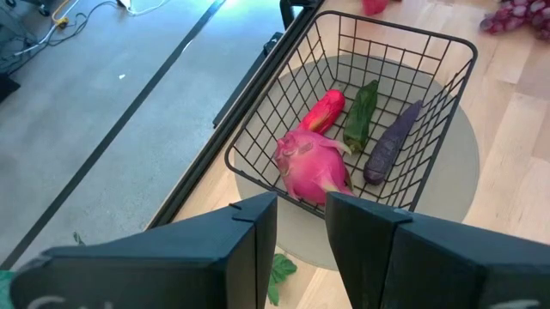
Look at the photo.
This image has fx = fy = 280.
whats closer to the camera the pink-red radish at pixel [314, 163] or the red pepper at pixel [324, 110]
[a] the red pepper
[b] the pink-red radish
[b] the pink-red radish
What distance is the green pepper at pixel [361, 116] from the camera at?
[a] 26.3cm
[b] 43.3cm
[b] 43.3cm
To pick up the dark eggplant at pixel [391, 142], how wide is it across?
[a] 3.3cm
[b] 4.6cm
[a] 3.3cm
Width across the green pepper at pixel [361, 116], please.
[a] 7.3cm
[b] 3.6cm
[b] 3.6cm
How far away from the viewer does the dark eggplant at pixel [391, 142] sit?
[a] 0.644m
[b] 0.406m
[b] 0.406m
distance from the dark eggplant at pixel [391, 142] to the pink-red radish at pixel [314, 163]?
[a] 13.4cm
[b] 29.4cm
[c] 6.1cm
[a] 13.4cm
